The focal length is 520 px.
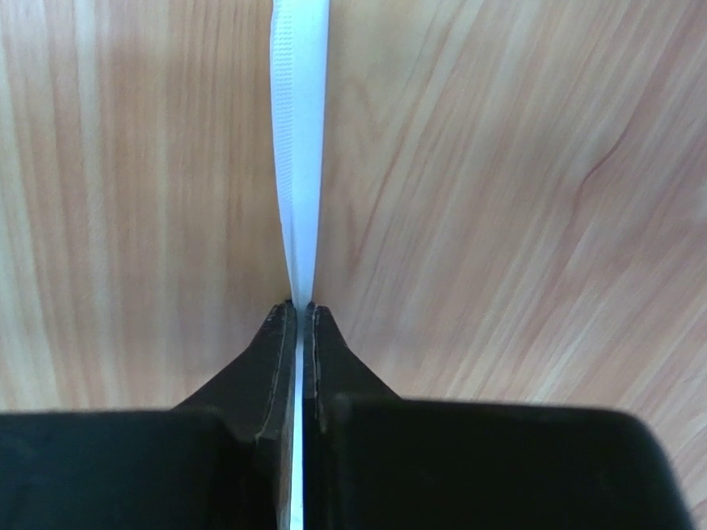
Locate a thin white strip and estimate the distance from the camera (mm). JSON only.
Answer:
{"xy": [299, 152], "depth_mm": 123}

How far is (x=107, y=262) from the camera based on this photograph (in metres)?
0.127

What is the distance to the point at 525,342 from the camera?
18.6 cm

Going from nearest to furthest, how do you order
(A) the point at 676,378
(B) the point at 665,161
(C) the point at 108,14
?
(C) the point at 108,14 → (B) the point at 665,161 → (A) the point at 676,378

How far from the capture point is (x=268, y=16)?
0.344ft

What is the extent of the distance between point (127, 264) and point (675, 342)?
195 mm

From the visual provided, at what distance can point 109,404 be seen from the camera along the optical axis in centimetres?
15.5

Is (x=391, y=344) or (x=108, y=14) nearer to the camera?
(x=108, y=14)

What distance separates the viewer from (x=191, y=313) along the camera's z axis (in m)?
0.143

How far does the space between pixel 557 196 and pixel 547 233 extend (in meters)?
0.012

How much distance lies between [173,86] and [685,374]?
0.721 ft

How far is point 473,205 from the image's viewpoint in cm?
14.6

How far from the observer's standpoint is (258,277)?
0.142 m

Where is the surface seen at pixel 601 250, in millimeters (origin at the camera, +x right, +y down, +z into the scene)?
(76, -4, 169)

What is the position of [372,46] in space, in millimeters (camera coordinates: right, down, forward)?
(4, -48, 114)

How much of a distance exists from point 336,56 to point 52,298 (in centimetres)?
9.4

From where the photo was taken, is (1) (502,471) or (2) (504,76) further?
(2) (504,76)

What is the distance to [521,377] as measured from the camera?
19.6cm
